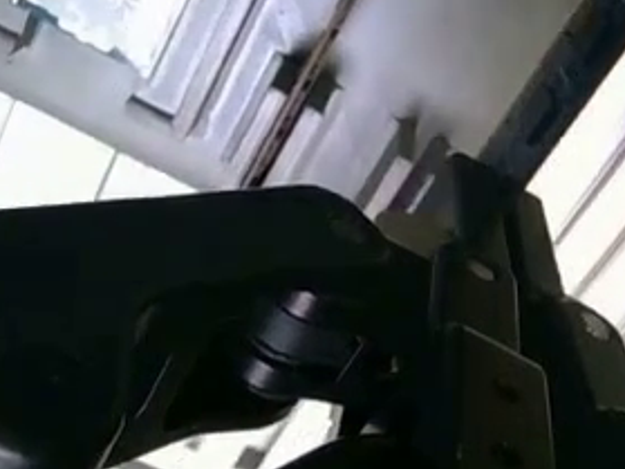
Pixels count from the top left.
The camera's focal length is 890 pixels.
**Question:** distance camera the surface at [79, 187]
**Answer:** 10.8 inches.

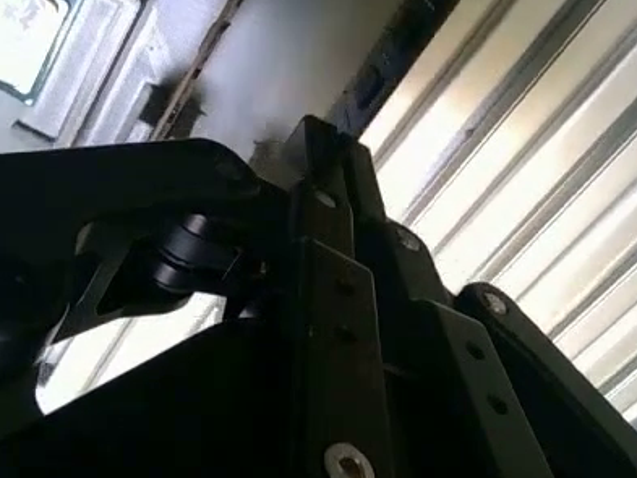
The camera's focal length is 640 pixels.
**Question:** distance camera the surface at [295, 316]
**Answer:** 3.2 inches.

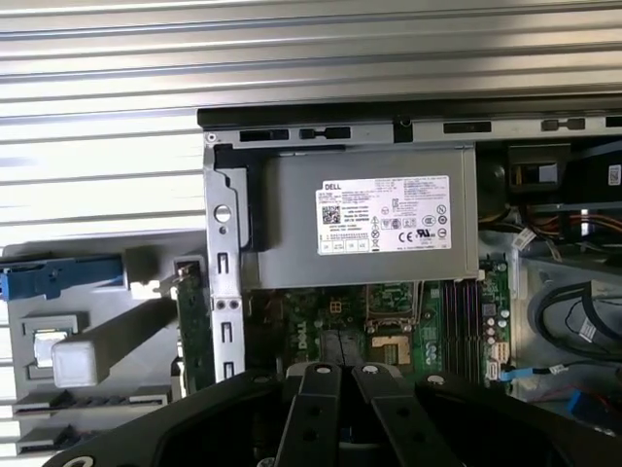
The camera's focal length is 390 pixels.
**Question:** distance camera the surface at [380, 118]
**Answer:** 8.3 inches.

